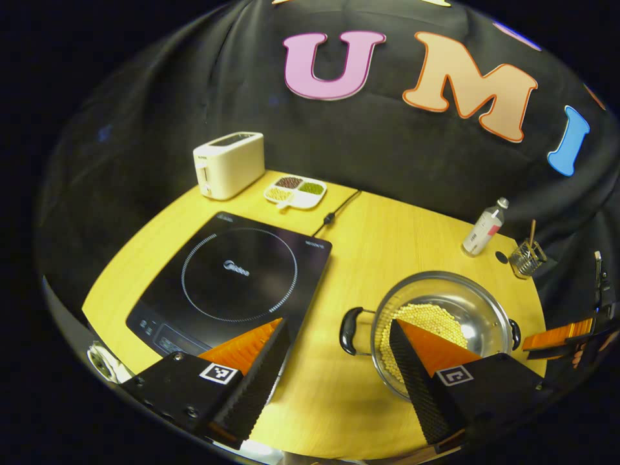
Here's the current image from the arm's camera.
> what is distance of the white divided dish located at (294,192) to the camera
57.5cm
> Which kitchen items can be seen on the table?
Cooktop, pot, toaster, divided dish, bottle, wire holder
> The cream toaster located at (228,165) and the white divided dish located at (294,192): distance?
20.8cm
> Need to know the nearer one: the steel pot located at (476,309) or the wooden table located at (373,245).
The steel pot
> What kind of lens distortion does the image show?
It has a strong fisheye look, with curved edges and dark corners.
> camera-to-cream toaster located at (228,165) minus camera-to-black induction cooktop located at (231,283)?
19.5cm
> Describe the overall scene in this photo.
A two-fingered gripper reaches over a light wooden table set up with kitchen items, including a cooktop and a metal pot holding small yellow pieces. A toaster, a divided dish and a bottle stand farther back. Behind the table hangs a dark cloth with large colourful letters on it.
